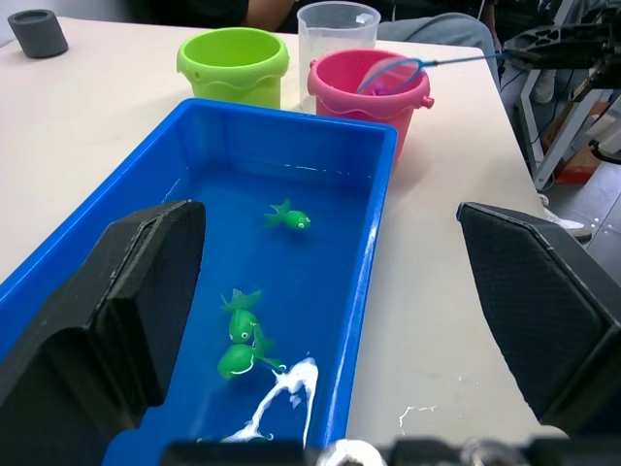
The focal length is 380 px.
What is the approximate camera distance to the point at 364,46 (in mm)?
408

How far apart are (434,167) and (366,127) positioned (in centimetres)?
11.0

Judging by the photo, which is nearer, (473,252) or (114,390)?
(114,390)

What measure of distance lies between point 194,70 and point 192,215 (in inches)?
11.97

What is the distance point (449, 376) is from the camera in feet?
0.73

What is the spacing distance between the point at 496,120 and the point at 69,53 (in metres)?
0.67

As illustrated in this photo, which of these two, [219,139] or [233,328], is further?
[219,139]

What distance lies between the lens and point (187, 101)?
0.33m

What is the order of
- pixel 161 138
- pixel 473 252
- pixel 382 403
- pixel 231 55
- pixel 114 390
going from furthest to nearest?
pixel 231 55, pixel 161 138, pixel 382 403, pixel 473 252, pixel 114 390

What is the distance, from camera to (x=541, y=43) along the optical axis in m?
0.29

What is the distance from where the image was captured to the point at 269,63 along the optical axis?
0.36 metres

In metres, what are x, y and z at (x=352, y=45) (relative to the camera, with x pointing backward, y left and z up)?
(-0.405, -0.047, 0.205)

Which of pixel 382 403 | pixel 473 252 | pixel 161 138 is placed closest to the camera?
pixel 473 252

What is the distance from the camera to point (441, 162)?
0.39 metres

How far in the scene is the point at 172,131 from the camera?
310 mm

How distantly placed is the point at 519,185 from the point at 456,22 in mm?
597

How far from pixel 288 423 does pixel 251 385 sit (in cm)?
3.0

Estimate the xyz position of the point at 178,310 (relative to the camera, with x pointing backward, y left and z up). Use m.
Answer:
(-0.075, 0.027, -0.016)

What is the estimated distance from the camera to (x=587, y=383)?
6.0 centimetres

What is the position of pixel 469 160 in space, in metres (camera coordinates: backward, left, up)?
(-0.388, -0.167, 0.075)

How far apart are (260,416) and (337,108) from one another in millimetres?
247

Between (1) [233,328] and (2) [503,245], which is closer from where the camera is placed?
(2) [503,245]

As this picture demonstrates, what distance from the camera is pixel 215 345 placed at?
22.6 centimetres
